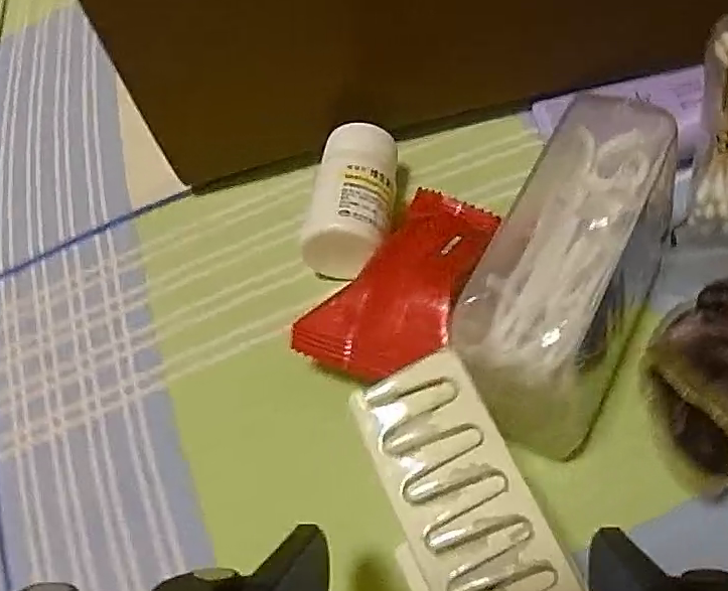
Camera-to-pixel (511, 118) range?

26.6cm.

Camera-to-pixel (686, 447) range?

17.4cm.

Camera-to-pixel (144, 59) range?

21.9cm.

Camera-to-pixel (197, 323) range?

24.4cm.

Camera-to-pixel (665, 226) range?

19.8cm.

